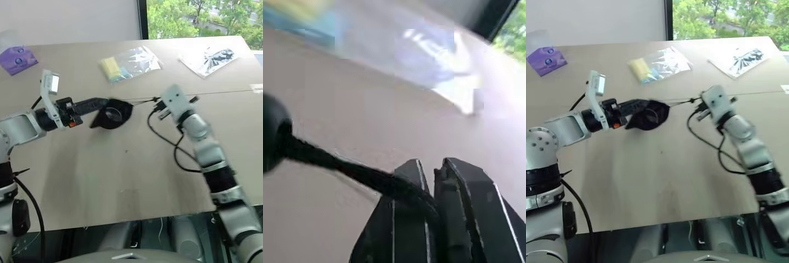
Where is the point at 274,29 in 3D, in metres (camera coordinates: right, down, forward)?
(-0.100, -0.085, 0.304)

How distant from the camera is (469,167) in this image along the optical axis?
8.6 centimetres

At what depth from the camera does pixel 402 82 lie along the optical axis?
331 mm

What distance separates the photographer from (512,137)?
352 mm

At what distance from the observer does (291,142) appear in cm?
8.0

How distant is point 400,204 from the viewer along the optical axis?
71 millimetres

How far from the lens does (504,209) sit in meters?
0.07

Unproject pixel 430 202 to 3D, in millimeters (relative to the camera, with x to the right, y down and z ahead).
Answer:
(7, 14, 70)

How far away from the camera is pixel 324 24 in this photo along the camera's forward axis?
34.5cm

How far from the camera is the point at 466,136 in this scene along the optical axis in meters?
0.32

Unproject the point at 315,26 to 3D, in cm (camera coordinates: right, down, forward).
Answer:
(-7.2, -9.6, 33.6)

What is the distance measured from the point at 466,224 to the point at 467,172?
1.6 centimetres

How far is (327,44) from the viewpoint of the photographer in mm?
322
